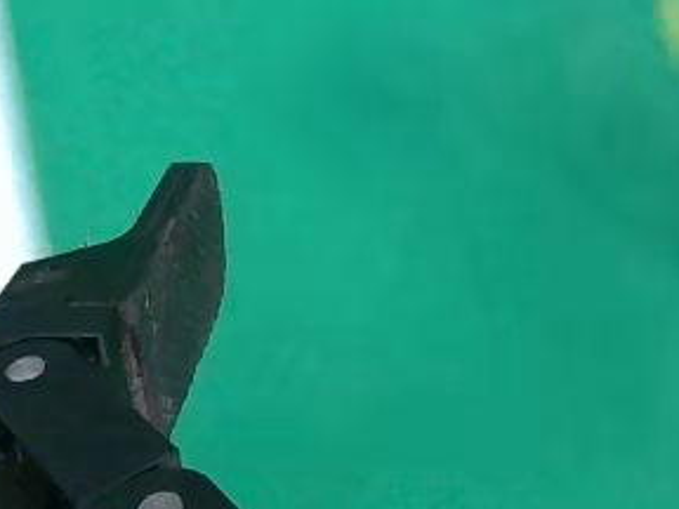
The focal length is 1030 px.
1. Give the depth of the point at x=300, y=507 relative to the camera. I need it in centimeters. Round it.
26
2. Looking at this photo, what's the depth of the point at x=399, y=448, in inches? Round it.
10
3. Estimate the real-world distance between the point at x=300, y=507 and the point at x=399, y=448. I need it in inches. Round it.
1
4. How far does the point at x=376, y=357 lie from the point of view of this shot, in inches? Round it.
10
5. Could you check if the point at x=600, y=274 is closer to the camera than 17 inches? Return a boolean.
True
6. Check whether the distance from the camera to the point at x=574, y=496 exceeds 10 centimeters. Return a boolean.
True
